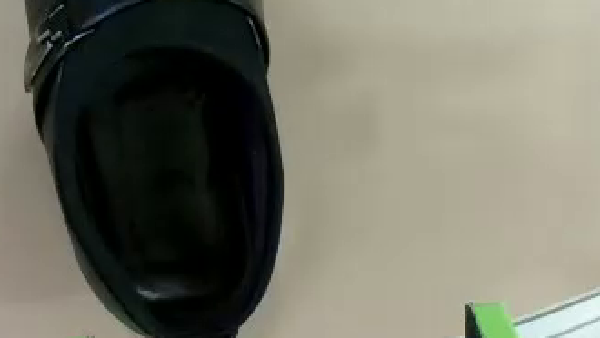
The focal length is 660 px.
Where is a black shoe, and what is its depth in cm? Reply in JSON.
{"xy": [148, 53], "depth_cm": 18.5}
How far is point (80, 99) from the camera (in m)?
0.190
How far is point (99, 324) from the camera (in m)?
0.302
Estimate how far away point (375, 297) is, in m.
0.337
